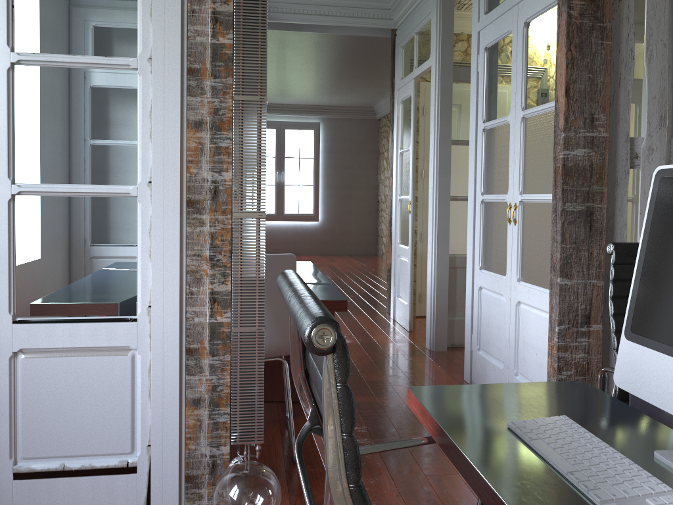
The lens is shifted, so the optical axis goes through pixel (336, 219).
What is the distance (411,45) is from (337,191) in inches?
270

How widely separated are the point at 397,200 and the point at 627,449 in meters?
4.55

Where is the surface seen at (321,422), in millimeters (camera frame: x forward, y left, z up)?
(1035, 27, -360)

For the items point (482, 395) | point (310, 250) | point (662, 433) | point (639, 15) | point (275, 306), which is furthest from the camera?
point (310, 250)

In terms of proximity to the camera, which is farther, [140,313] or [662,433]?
[140,313]

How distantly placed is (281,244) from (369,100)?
3326 millimetres

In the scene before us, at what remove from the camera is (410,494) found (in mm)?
2268

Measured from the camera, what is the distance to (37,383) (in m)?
1.97

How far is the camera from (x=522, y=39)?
3.00 meters

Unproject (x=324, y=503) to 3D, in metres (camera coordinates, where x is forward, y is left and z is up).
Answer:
(1.11, 0.02, -0.54)

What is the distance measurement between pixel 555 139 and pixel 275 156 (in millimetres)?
9647

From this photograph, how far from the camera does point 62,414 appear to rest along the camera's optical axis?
1983 millimetres

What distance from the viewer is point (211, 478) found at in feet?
6.67

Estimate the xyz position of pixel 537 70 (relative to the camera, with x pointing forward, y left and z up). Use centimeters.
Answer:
(287, -99, 74)

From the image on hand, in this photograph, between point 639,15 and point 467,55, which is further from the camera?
point 467,55

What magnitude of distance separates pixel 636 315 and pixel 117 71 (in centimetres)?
172

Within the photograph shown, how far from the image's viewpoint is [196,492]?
2.03m

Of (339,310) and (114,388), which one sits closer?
(114,388)

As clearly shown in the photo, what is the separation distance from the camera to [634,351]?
3.46ft

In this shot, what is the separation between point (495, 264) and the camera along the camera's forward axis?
334 cm

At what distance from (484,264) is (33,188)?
97.8 inches

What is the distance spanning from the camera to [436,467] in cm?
250

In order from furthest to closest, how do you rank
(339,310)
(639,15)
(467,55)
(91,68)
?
(467,55) → (639,15) → (339,310) → (91,68)
